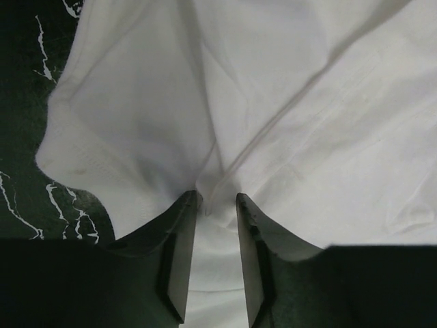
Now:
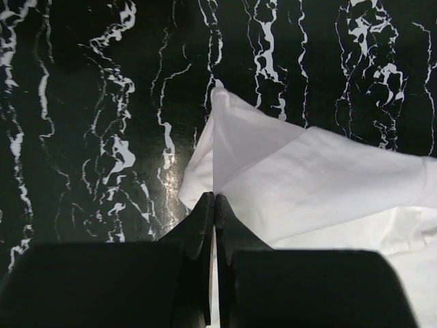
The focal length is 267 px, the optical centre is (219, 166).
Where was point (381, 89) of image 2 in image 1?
out of view
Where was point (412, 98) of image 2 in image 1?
out of view
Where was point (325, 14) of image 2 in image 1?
out of view
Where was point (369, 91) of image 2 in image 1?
out of view
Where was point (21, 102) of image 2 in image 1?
out of view
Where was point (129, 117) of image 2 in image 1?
out of view
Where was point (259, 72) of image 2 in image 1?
out of view
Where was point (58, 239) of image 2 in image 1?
out of view
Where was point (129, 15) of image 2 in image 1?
out of view
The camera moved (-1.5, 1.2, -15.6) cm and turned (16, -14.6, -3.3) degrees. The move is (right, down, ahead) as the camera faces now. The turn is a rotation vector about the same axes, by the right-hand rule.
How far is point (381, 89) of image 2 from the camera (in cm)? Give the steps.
Same point in image 1: out of view, so can't triangulate
Depth ≈ 28.3 cm
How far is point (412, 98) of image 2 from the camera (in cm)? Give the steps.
Same point in image 1: out of view, so can't triangulate
Depth ≈ 28.3 cm
